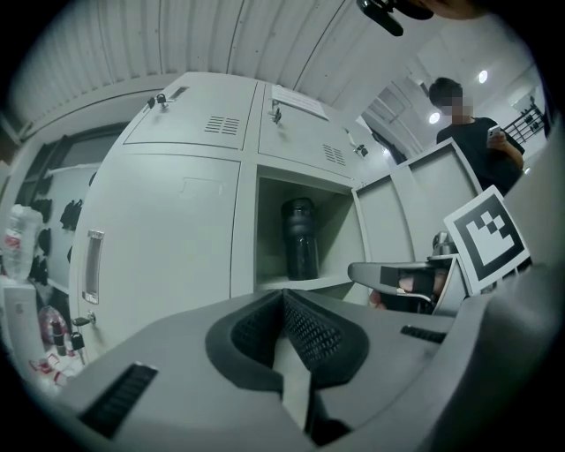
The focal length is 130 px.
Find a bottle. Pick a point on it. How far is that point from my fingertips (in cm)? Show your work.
Where the fingertips would meet: pixel (291, 286), depth ≈ 11.0 cm
Bottle: pixel (300, 237), depth ≈ 30.1 cm
Forward = object depth - fingertip depth = 30.1 - 11.0 = 19.1 cm
Right of the fingertips ≈ 3.4 cm
Down from the fingertips ≈ -2.4 cm
Distance = √(forward² + right² + down²) = √(19.1² + 3.4² + (-2.4)²) = 19.5 cm
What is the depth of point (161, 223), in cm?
15.1
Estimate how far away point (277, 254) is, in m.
0.62
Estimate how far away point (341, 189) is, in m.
0.32
